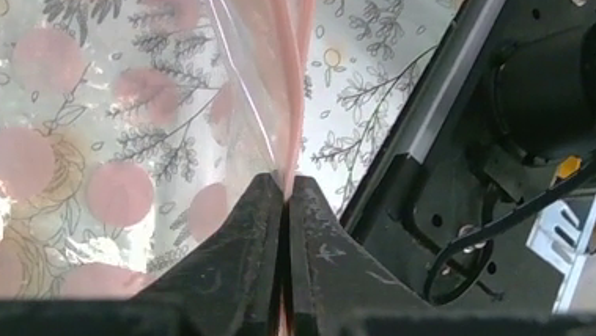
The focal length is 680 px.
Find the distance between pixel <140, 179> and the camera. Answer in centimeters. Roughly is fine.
The depth is 27 centimeters.
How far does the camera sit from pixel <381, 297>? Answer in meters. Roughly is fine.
The camera is 0.08 meters from pixel <381, 297>.
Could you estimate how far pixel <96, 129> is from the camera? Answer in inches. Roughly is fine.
It's about 10 inches away.
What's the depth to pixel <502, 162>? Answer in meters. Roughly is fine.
Somewhere near 0.34 meters.
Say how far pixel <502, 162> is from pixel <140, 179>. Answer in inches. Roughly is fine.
Approximately 7 inches.
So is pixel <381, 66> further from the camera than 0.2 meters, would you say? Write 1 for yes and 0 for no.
1
